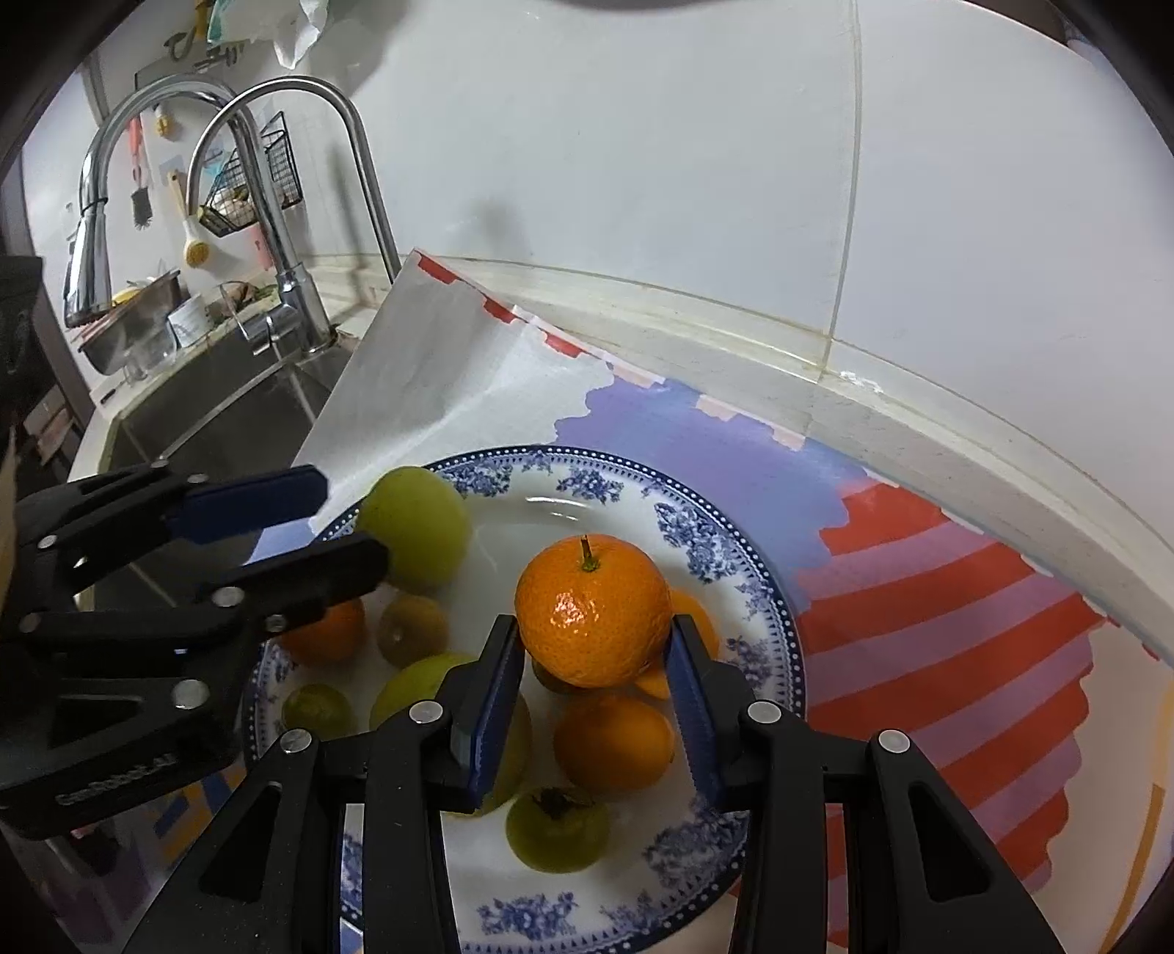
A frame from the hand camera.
(1) Which piece, left or right, would the orange at (593, 607) land in if the picture were sliced top to bottom at a point between the yellow-green fruit at (413, 511) and the orange at (593, 607)?
Solution: right
(2) Does nudging the orange at (593, 607) on its left side, as the camera sees it, move it farther or closer, relative to the yellow-green fruit at (413, 511)?
Solution: farther
